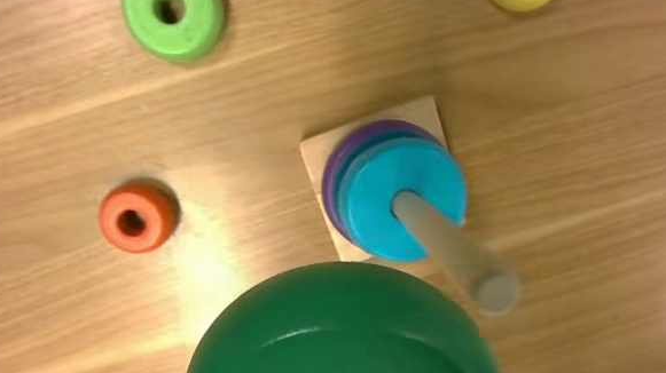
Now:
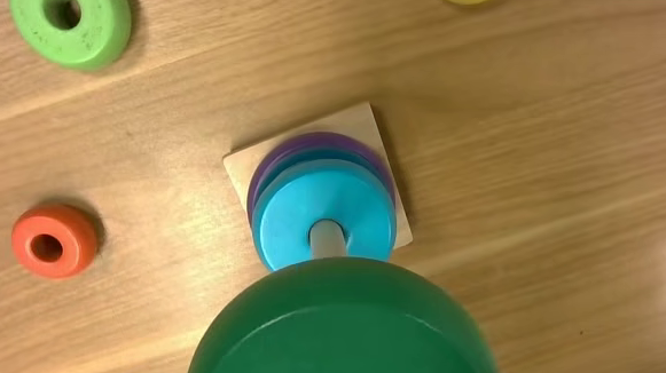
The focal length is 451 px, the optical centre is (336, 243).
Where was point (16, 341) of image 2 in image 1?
[89, 315]
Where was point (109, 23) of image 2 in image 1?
[208, 20]
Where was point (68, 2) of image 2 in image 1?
[170, 2]
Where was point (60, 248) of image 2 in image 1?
[141, 224]
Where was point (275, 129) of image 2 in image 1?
[344, 120]
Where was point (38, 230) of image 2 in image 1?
[124, 206]
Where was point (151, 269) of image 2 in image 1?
[221, 248]
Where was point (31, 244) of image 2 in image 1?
[116, 219]
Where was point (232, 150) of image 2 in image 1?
[306, 137]
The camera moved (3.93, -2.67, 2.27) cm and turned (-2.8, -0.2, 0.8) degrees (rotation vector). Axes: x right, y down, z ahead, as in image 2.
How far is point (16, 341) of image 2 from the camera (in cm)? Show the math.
Match in image 1: (89, 315)
Lens distortion: small
Without the rotation = (89, 315) rotated by (2.8, 0.2, -0.8) degrees = (94, 296)
Shift in x = 94 - 16 = 78 px
Pixels from centre = 94 - 336 = -242 px
Depth = (focal length * move right - pixels from centre * move ahead) / shift = (451 * 3.93 - (-242) * 2.27) / 78 = (1772.43 - (-549.34)) / 78 = 2321.77 / 78 = 29.8 cm
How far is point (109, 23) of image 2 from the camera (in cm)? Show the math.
Match in image 1: (208, 20)
Lens distortion: small
Without the rotation = (208, 20) rotated by (2.8, 0.2, -0.8) degrees = (203, -6)
Shift in x = 203 - 109 = 94 px
Pixels from centre = 203 - 336 = -133 px
Depth = (focal length * move right - pixels from centre * move ahead) / shift = (451 * 3.93 - (-133) * 2.27) / 94 = (1772.43 - (-301.91)) / 94 = 2074.34 / 94 = 22.1 cm
